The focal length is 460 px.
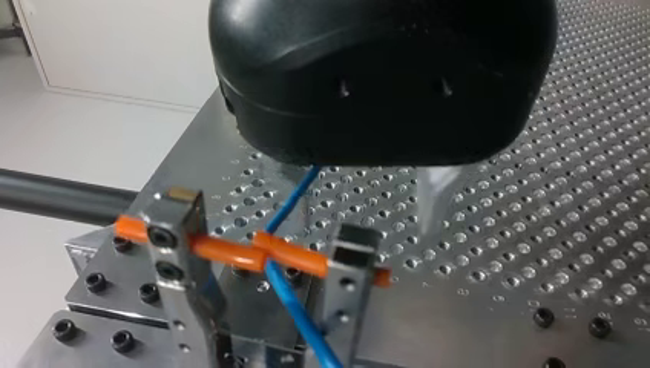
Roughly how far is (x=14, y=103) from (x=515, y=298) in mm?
1806

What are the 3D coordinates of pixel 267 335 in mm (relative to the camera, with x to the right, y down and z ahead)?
(-32, 69, 235)

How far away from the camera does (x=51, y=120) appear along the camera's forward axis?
153.2cm

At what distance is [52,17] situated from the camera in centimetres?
144.9

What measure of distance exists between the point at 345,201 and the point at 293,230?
46 millimetres

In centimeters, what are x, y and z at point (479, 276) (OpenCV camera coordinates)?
(9.0, 4.7, 28.2)

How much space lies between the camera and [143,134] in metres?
1.511

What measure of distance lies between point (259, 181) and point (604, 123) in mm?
324

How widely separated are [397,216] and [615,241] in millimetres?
146

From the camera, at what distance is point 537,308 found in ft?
0.870

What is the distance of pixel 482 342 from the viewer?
0.807ft

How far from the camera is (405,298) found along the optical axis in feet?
0.865

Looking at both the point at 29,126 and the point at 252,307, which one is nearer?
the point at 252,307

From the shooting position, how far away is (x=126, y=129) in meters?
1.523

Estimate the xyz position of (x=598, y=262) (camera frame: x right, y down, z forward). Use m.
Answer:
(0.170, 0.041, 0.297)

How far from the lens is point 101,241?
29.8 cm

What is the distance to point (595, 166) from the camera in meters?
0.377

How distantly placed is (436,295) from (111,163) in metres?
1.347

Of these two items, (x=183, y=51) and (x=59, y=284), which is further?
(x=183, y=51)

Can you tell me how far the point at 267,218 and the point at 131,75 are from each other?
4.748 ft

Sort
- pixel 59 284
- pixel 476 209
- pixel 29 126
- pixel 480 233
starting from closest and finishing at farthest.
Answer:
pixel 480 233, pixel 476 209, pixel 59 284, pixel 29 126

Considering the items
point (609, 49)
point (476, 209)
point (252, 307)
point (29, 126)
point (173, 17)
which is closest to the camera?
point (252, 307)

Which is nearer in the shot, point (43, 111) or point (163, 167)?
point (163, 167)
